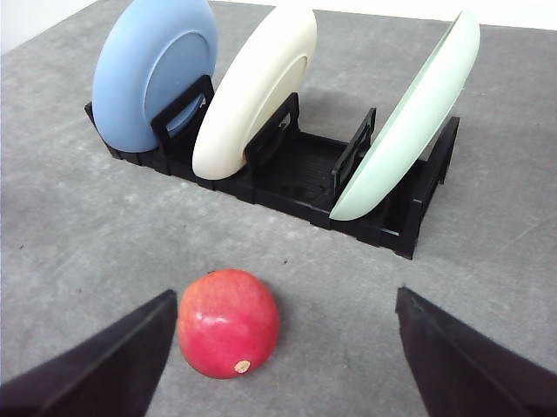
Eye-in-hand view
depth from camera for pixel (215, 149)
34.9 centimeters
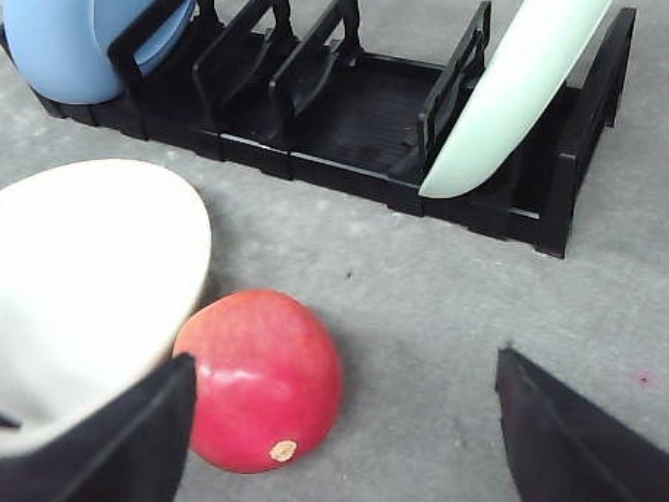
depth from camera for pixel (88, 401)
36.5 centimeters
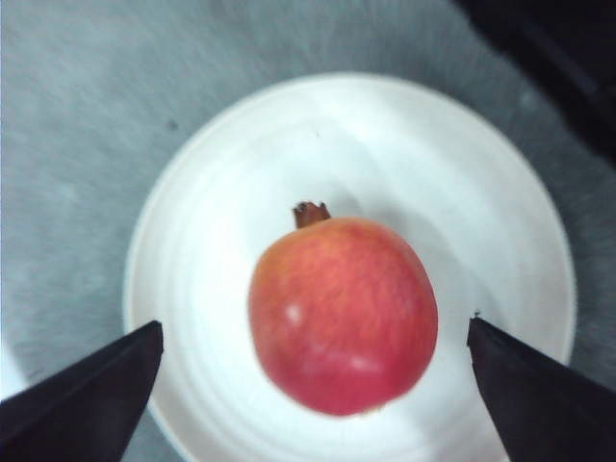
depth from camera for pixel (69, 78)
26.2 centimeters
